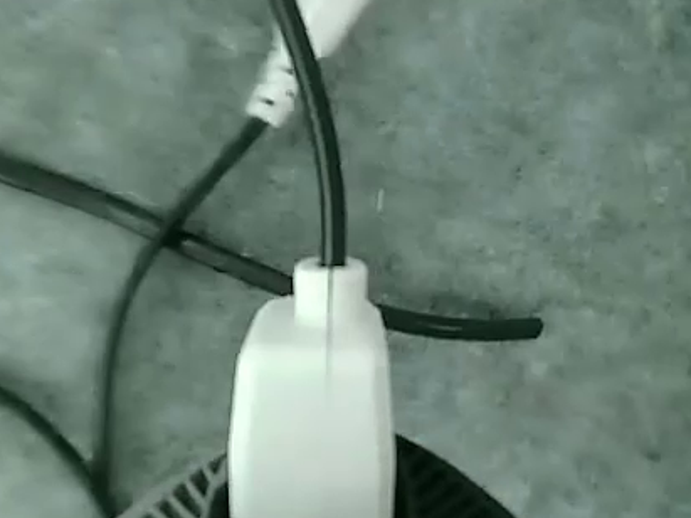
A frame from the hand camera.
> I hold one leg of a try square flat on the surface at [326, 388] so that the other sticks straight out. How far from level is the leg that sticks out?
80°
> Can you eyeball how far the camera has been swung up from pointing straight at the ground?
5°
